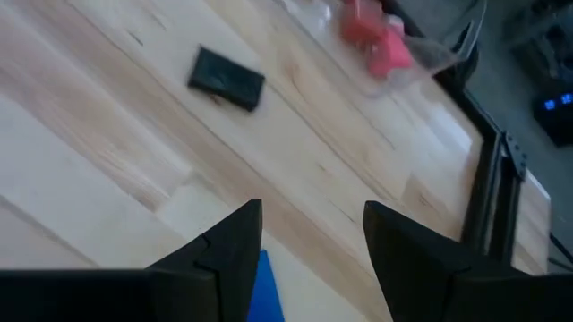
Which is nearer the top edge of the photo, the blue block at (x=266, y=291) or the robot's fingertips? the robot's fingertips
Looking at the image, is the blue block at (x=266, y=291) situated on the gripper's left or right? left
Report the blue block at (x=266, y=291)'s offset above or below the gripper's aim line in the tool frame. down: 10.4 cm
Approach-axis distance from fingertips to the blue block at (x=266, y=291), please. 6.7 cm
